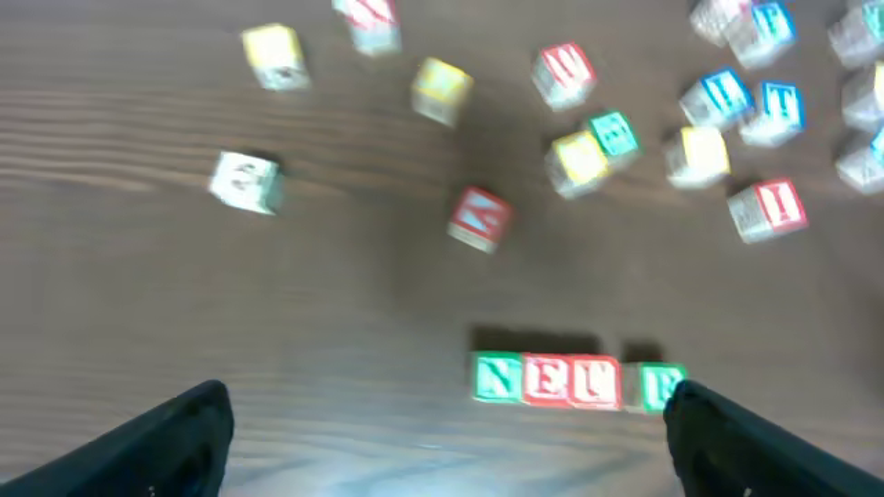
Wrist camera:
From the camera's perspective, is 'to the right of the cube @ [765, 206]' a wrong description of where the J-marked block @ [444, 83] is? Yes
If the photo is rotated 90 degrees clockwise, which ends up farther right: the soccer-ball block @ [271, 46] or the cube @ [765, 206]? The soccer-ball block
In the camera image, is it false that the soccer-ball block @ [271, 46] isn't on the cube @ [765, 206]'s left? Yes
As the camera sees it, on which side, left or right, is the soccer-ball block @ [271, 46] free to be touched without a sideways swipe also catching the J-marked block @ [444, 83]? Left
